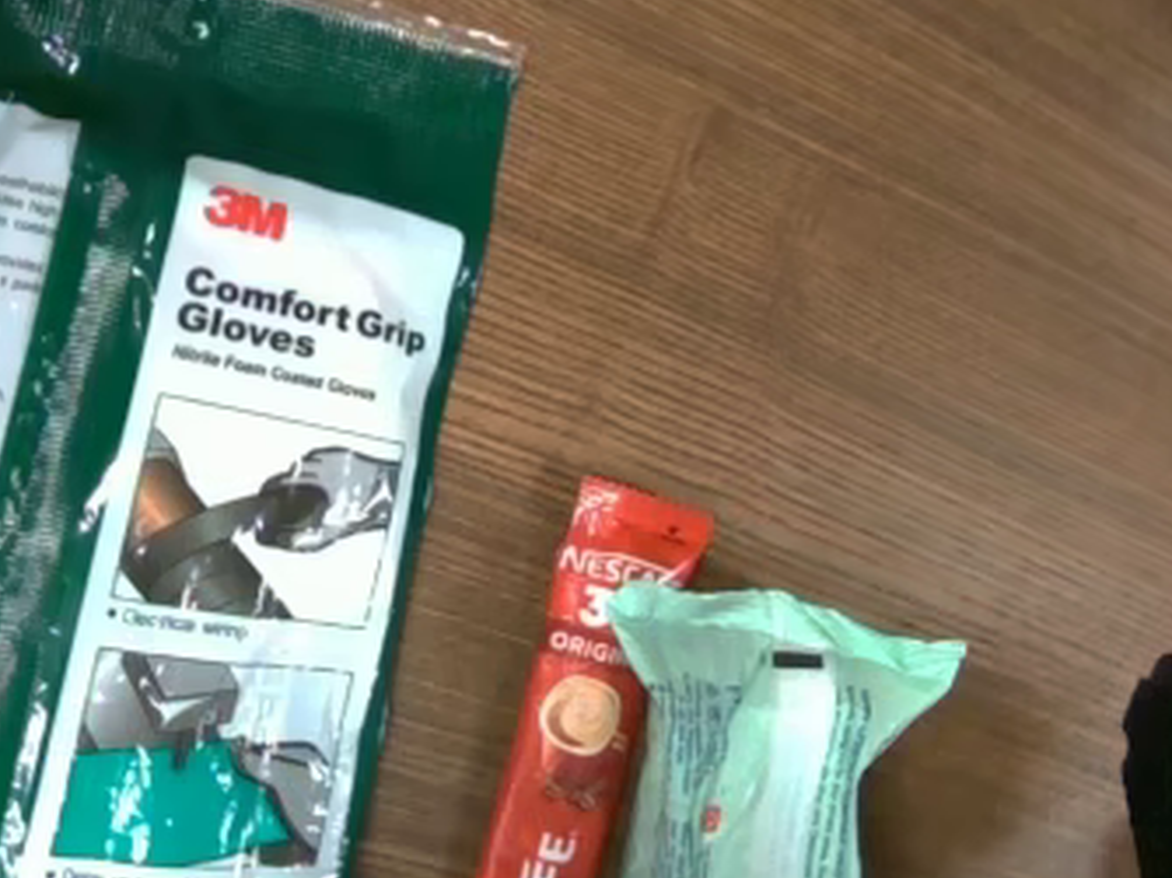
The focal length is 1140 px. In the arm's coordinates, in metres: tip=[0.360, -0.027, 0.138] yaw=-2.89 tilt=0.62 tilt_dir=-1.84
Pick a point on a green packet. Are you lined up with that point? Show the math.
Green packet: at (99, 253)
Where the gripper would land if lowered vertically: (311, 544)
Offset right in the picture ~ -0.040 m
Offset up in the picture ~ 0.056 m
Picture right, in the arm's axes = (cos(yaw), sin(yaw)) = (cos(-2.89), sin(-2.89)) = (-0.969, -0.249)
Picture up, in the arm's axes = (-sin(yaw), cos(yaw)) = (0.249, -0.969)
Move = offset right * picture right + offset up * picture up = -0.040 * (-0.969, -0.249) + 0.056 * (0.249, -0.969) = (0.053, -0.044) m
Target = tip + move = (0.360, -0.027) + (0.053, -0.044) = (0.413, -0.071) m
Distance to move = sqrt(0.053**2 + (-0.044)**2) = 0.069 m
Lined up (within 0.02 m)? 0.069 >= 0.02, so no
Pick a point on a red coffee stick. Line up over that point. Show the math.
Red coffee stick: at (634, 533)
Where the gripper would land if lowered vertically: (311, 544)
Offset right in the picture ~ 0.071 m
Offset up in the picture ~ 0.000 m
Picture right, in the arm's axes = (cos(yaw), sin(yaw)) = (cos(-2.89), sin(-2.89)) = (-0.969, -0.249)
Picture up, in the arm's axes = (-sin(yaw), cos(yaw)) = (0.249, -0.969)
Move = offset right * picture right + offset up * picture up = 0.071 * (-0.969, -0.249) + 0.000 * (0.249, -0.969) = (-0.069, -0.018) m
Target = tip + move = (0.360, -0.027) + (-0.069, -0.018) = (0.291, -0.045) m
Distance to move = sqrt((-0.069)**2 + (-0.018)**2) = 0.071 m
Lined up before the move (within 0.02 m)? 0.071 >= 0.02, so no
